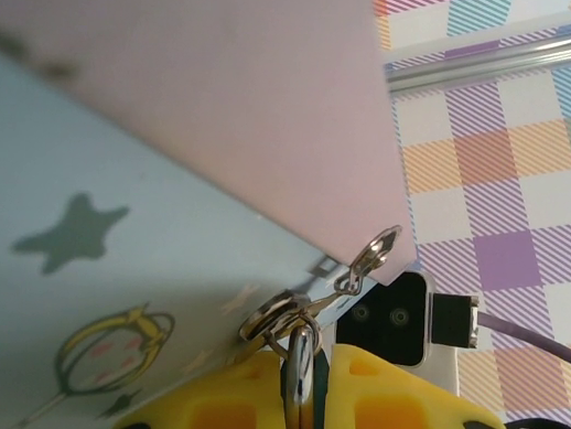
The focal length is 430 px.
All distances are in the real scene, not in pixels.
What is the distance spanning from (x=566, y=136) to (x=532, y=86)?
0.103 metres

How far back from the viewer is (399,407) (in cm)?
6.8

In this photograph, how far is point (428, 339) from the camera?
0.616 ft

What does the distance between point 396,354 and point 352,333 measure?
0.021m

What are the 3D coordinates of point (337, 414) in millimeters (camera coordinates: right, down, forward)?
(8, 30, 64)

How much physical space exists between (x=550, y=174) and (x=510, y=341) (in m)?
0.273

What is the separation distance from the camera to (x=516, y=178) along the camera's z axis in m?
0.693

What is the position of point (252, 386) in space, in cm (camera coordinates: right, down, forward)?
(-0.5, 2.9, 7.3)

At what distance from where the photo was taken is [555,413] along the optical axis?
60.3cm

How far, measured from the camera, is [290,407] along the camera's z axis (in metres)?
0.065

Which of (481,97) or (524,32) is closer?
(524,32)

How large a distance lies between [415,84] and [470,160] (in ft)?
0.540

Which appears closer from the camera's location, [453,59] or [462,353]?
[462,353]

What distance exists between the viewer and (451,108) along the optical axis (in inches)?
29.55

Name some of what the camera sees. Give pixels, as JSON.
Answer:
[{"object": "clasp", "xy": [368, 258]}]

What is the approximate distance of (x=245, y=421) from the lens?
68mm

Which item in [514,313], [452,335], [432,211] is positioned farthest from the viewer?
[432,211]

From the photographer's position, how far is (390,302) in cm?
19.3
